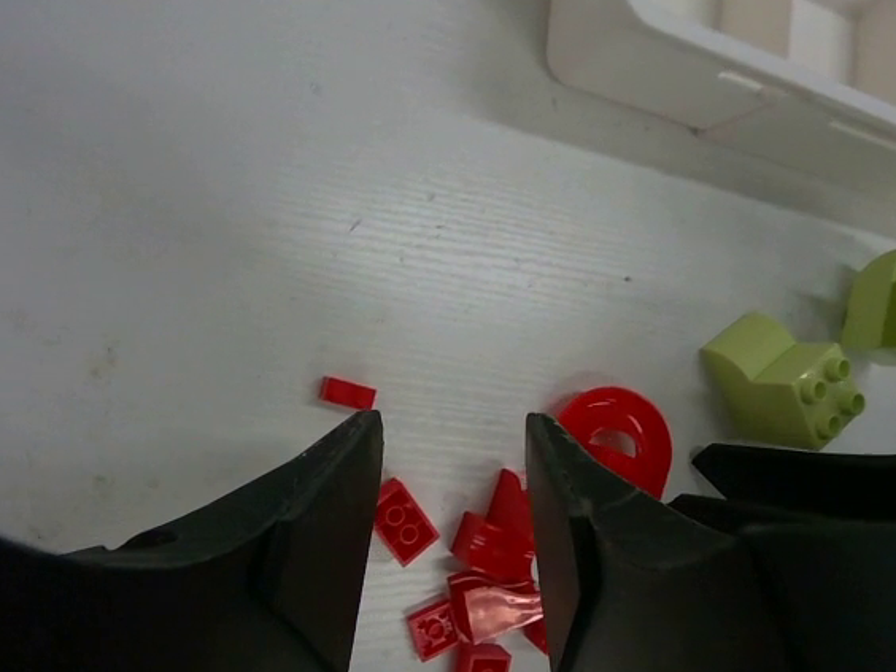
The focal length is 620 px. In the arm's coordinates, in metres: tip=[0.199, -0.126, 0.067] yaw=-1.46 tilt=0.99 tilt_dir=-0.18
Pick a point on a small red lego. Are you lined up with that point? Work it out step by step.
Small red lego: at (485, 664)
Going straight down, the gripper lands at: (390, 412)
Offset right in the picture ~ 0.030 m
Offset up in the picture ~ -0.088 m
Picture right, in the arm's axes = (cos(yaw), sin(yaw)) = (cos(-1.46), sin(-1.46)) = (0.111, -0.994)
Picture up, in the arm's axes = (-sin(yaw), cos(yaw)) = (0.994, 0.111)
Move = offset right * picture right + offset up * picture up = 0.030 * (0.111, -0.994) + (-0.088) * (0.994, 0.111) = (-0.084, -0.040) m
Goal = tip + move = (0.199, -0.126) + (-0.084, -0.040) = (0.115, -0.166) m
Distance to move = sqrt((-0.084)**2 + (-0.040)**2) = 0.093 m
Lined up (within 0.02 m)? 0.093 >= 0.02, so no
